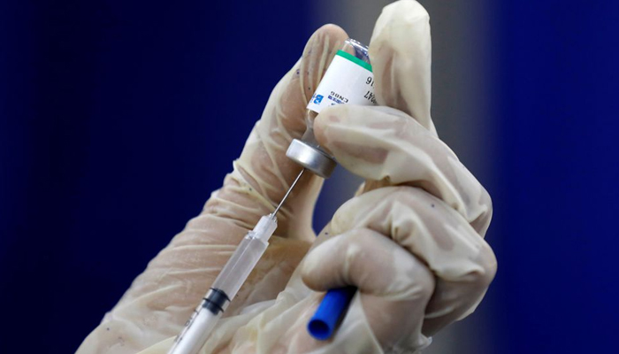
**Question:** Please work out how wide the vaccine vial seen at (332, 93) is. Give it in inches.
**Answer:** 0.6

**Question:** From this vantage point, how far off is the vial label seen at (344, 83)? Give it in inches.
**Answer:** 9.6

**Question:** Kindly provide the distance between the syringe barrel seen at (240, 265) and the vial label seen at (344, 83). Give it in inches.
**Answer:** 2.2

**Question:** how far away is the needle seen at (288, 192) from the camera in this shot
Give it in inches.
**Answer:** 9.8

